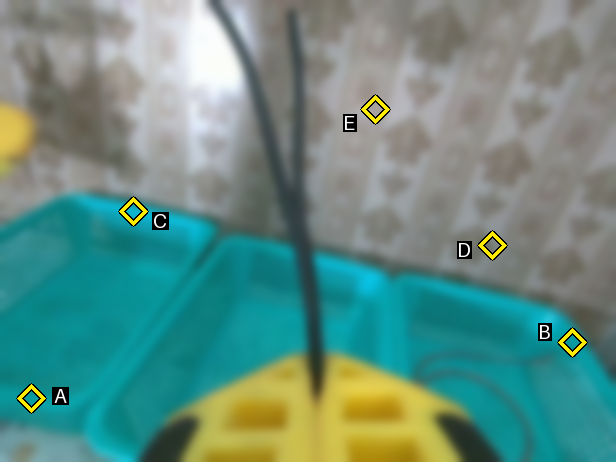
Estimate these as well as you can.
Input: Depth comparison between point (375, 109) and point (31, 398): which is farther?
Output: point (375, 109)
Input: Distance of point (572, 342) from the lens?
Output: 20.1 inches
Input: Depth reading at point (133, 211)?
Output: 23.8 inches
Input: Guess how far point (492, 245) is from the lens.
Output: 22.8 inches
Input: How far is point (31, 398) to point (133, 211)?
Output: 13.6 inches
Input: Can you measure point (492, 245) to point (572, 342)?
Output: 6.5 inches
